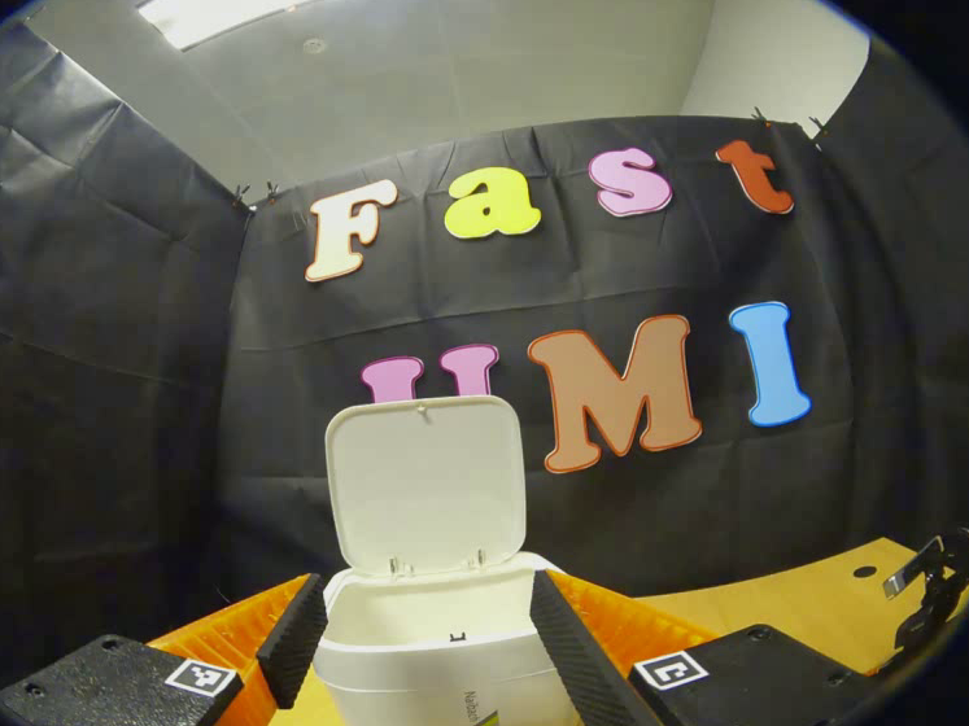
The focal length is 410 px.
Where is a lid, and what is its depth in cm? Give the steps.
Location: (424, 464)
Edges: (331, 493), (523, 477)
Apparent span = sqrt((523 - 331)**2 + (493 - 477)**2) = 193 px
Actual span ~ 18.6 cm
Distance = focal length * actual span / apparent span = 410 * 18.6 / 193 = 39.5 cm
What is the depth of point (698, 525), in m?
0.649
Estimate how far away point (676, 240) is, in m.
0.709
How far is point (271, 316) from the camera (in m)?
0.984
